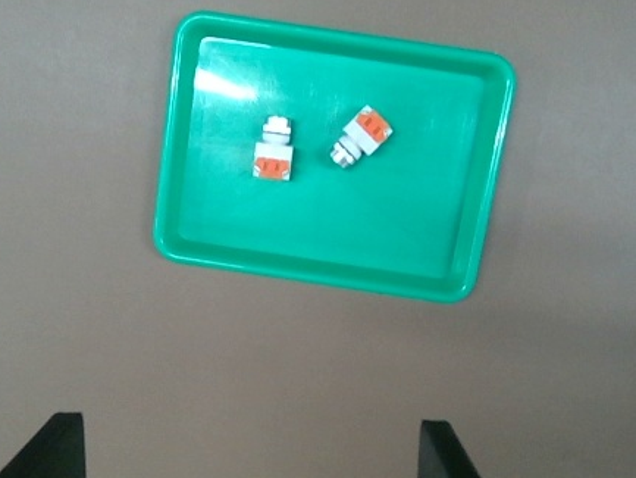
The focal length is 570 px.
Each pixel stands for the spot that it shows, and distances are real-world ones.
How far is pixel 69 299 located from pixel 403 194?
0.381 meters

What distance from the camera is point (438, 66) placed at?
57.8cm

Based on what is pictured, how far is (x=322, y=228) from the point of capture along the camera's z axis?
61.0 centimetres

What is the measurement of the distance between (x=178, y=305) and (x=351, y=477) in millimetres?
283

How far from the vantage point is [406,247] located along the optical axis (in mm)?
614

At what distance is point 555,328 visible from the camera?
24.98 inches

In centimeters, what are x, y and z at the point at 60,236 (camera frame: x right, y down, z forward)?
(-28.0, -0.3, 60.3)

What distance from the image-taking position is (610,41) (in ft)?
1.908

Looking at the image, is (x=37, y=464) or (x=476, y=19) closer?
(x=37, y=464)

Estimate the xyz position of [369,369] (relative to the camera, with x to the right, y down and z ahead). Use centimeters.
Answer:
(5.6, 14.5, 63.8)

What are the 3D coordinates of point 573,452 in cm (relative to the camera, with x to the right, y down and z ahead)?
(29.0, 24.3, 66.1)

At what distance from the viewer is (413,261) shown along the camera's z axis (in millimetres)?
617

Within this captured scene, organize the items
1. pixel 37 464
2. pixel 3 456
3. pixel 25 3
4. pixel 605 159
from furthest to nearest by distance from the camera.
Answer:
1. pixel 3 456
2. pixel 605 159
3. pixel 25 3
4. pixel 37 464

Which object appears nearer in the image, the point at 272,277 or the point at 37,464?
the point at 37,464

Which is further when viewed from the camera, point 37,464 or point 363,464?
point 363,464

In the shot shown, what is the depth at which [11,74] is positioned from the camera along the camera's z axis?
22.50 inches

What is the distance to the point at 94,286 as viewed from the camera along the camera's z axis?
61.4 centimetres

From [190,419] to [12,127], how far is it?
1.230ft

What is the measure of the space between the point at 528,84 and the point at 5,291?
0.601m

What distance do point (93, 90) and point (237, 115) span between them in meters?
0.152

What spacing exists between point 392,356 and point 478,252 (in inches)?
5.86

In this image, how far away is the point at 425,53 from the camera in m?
0.562

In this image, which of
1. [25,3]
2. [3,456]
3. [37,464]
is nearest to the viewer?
[37,464]
